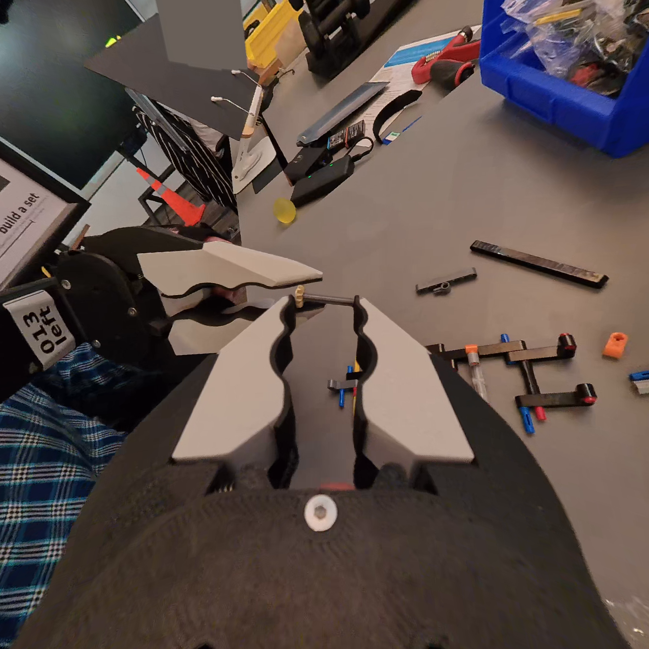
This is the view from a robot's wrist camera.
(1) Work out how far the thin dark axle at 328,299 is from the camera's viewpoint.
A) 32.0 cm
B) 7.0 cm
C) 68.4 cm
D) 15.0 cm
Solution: D
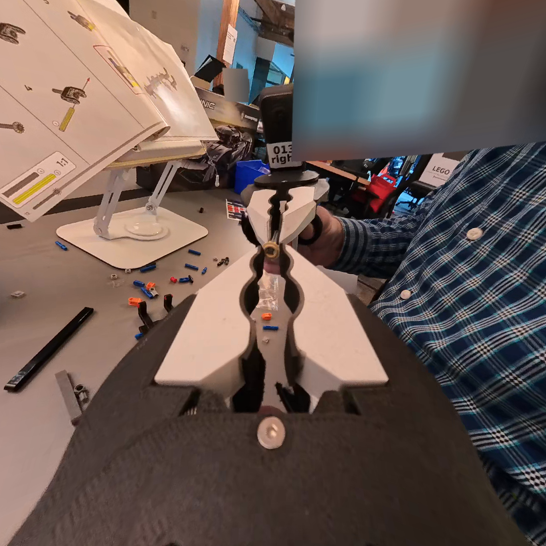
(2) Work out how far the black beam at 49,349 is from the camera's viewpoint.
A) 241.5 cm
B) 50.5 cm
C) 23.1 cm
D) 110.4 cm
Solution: C
